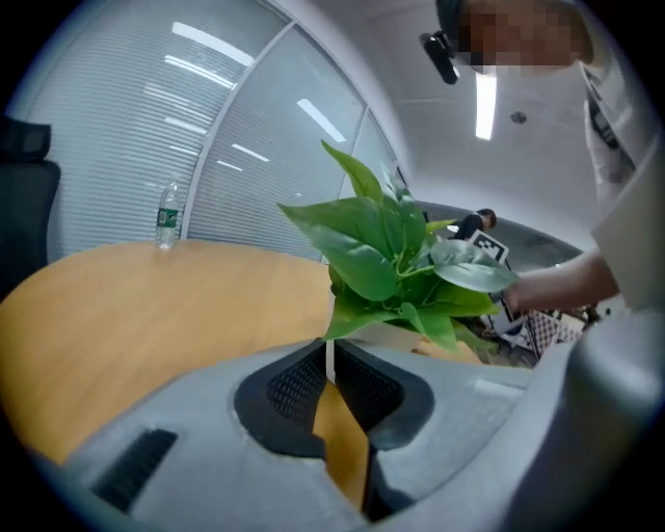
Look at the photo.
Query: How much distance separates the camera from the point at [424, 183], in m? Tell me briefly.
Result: From the lens, the point at [424, 183] is about 2.863 m away.
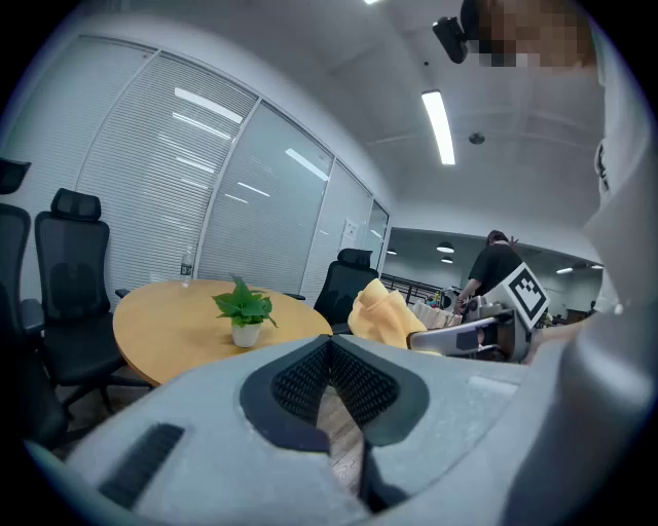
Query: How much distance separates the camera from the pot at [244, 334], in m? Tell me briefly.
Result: From the lens, the pot at [244, 334] is about 0.425 m away.
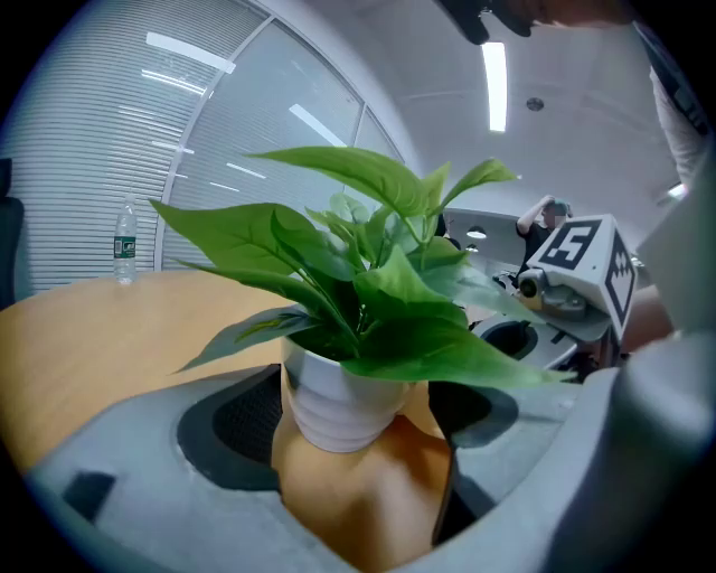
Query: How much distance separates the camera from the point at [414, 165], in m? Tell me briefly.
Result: From the lens, the point at [414, 165] is about 2.422 m away.
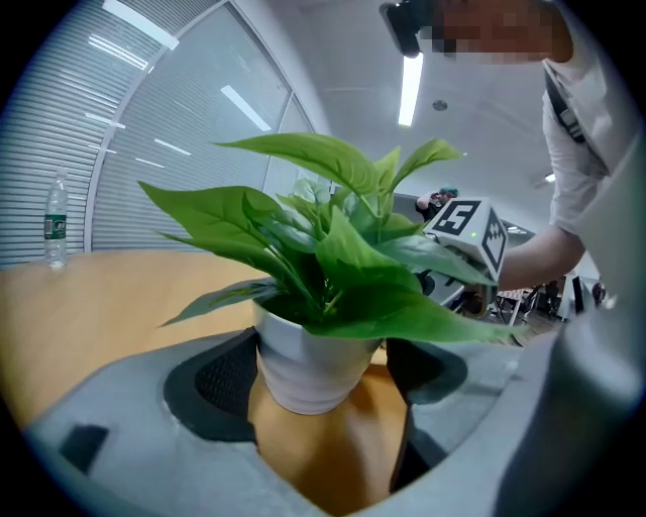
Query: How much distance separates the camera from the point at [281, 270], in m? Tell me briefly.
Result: From the lens, the point at [281, 270] is about 0.077 m away.
